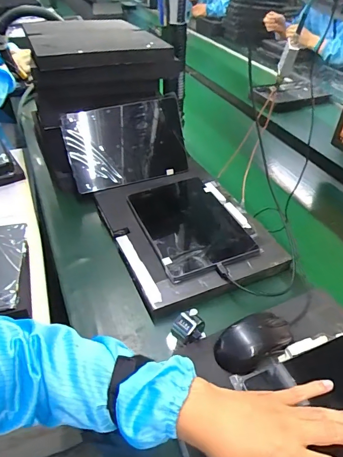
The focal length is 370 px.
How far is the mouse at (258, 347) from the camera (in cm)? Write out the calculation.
Opposite edges: (217, 363), (285, 320)
Actual size ~ 10.7 cm
Size in the image = sqrt((285 - 217)**2 + (363 - 320)**2) = 80 px
Distance = focal length * actual size / size in the image = 370 * 10.7 / 80 = 49.5 cm
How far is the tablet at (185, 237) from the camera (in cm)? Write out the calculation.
Opposite edges: (128, 197), (259, 252)
Actual size ~ 26.9 cm
Size in the image = sqrt((259 - 128)**2 + (252 - 197)**2) = 142 px
Distance = focal length * actual size / size in the image = 370 * 26.9 / 142 = 70.1 cm
